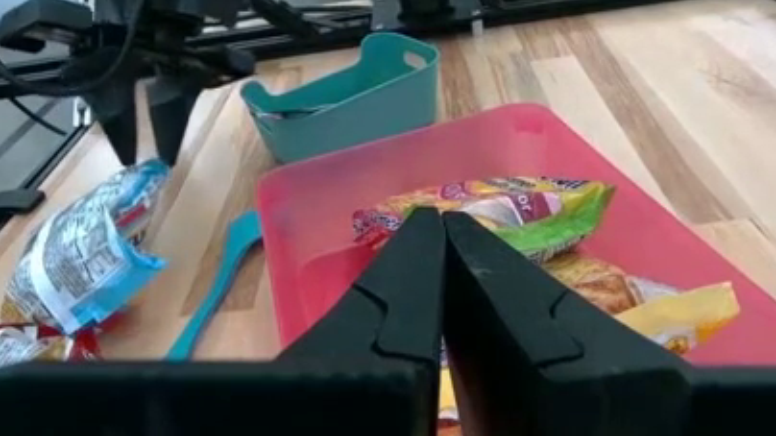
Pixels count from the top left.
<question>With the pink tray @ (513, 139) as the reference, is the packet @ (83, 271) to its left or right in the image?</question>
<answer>left</answer>
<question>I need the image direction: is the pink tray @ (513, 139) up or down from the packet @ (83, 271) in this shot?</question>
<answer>up</answer>
